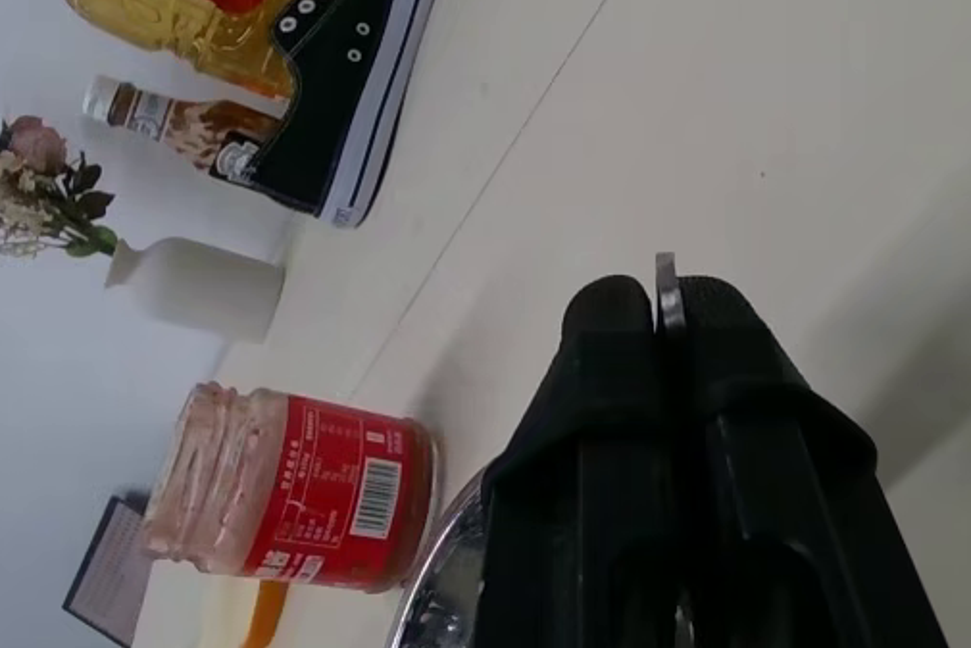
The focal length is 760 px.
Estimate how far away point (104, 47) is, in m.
0.630
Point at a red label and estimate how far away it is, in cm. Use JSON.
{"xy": [337, 510], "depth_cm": 23.2}
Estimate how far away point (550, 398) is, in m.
0.072
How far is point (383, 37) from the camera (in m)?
0.497
